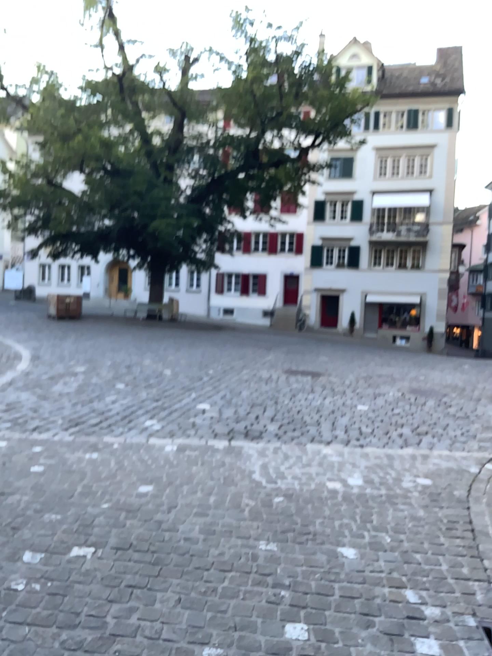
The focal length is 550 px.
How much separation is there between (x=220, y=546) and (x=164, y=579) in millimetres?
447

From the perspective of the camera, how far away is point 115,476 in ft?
12.5

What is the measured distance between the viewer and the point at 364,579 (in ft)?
8.82

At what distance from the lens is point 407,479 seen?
4.15 meters

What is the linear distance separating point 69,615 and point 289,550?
46.4 inches

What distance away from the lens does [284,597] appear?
248cm

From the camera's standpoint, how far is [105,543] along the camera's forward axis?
2.85 m

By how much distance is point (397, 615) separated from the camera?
95.0 inches

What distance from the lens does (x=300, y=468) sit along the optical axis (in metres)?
4.28

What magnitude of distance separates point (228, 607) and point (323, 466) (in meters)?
2.14

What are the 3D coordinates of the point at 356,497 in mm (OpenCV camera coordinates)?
(760, 1204, 3770)

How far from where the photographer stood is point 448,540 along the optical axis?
10.4 feet

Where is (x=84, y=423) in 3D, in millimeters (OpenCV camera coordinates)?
(-1421, 903, 4887)

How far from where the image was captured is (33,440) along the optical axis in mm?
4324

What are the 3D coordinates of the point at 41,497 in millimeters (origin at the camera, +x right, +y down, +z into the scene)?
(-1247, 1078, 3373)
